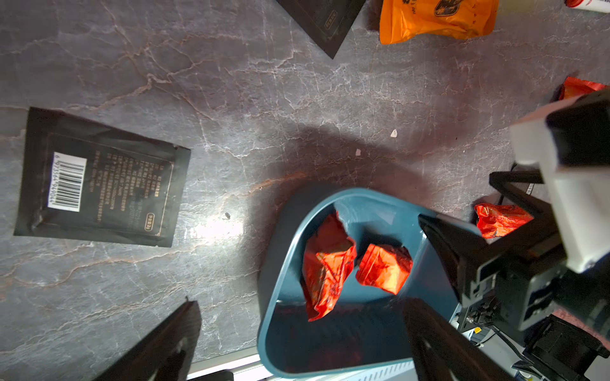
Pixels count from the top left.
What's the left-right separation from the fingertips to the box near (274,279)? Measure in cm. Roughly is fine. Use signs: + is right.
-2
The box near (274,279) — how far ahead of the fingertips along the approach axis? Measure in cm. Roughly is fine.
5
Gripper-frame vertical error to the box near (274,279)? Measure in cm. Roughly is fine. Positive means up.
-4
